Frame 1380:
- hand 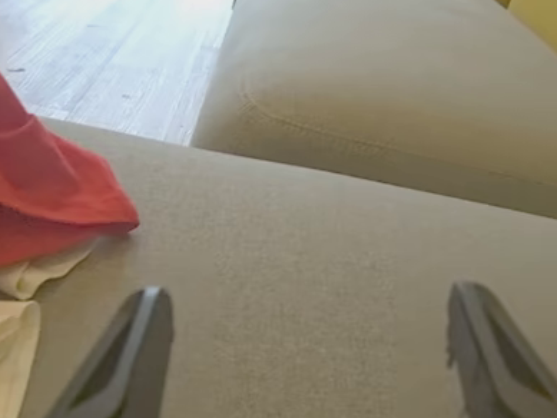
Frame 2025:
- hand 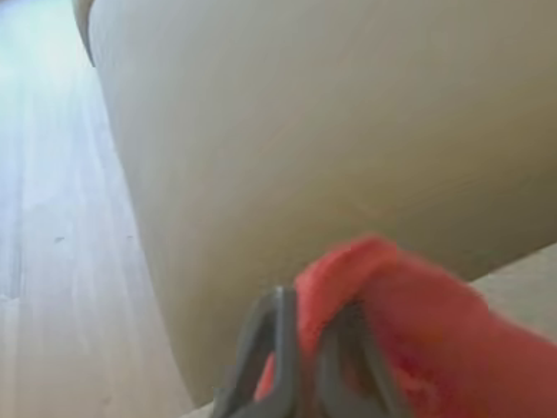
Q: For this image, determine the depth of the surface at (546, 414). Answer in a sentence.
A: Along the camera's viewing axis, the surface at (546, 414) is 5.0 in out.
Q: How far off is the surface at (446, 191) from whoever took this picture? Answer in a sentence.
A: The photo places the surface at (446, 191) at a depth of 23.3 in.
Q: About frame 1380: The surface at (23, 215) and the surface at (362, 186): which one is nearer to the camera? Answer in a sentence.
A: Of the surface at (23, 215) and the surface at (362, 186), the one in front from the camera's view is the surface at (23, 215).
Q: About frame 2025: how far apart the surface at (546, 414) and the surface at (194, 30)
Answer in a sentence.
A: The real-world distance between the surface at (546, 414) and the surface at (194, 30) is approximately 36.4 in.
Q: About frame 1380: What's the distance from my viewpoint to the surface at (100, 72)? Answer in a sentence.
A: Looking through the camera, the surface at (100, 72) is about 61.9 in away.
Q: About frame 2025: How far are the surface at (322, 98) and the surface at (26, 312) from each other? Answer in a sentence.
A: The 3D distance between the surface at (322, 98) and the surface at (26, 312) comes to 29.1 in.
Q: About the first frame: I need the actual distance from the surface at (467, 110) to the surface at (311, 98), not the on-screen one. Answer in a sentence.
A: The straight-line distance between the surface at (467, 110) and the surface at (311, 98) is 6.8 in.
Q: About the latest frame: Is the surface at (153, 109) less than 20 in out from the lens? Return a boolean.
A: False
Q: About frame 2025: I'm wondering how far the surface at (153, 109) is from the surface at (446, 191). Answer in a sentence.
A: The estimated distance from the surface at (153, 109) to the surface at (446, 191) is 15.1 in.
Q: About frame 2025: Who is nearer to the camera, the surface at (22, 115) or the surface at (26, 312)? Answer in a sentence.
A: Of the surface at (22, 115) and the surface at (26, 312), the one in front from the camera's view is the surface at (26, 312).
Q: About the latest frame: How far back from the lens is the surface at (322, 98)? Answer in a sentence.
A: Looking through the camera, the surface at (322, 98) is about 27.8 in away.
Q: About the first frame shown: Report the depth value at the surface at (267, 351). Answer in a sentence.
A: Measured from the camera, the surface at (267, 351) is 11.9 in away.
